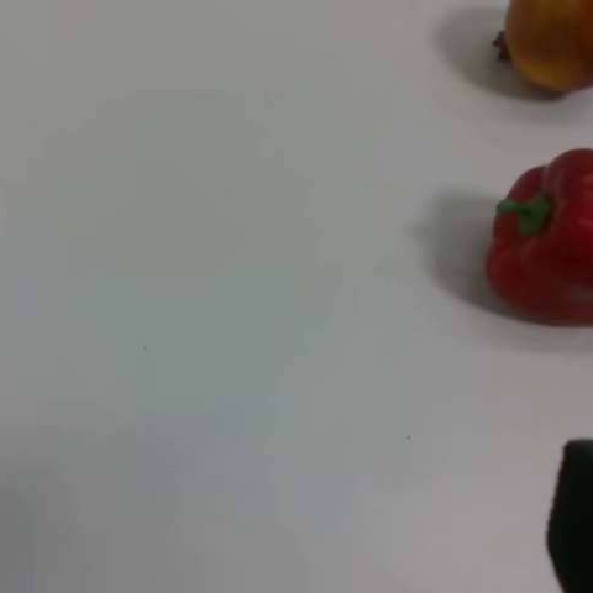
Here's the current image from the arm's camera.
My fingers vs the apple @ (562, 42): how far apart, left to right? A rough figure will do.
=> 16cm to the right
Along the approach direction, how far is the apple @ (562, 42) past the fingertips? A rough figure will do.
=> Around 28cm
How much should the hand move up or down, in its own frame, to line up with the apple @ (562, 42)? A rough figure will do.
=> 5cm up
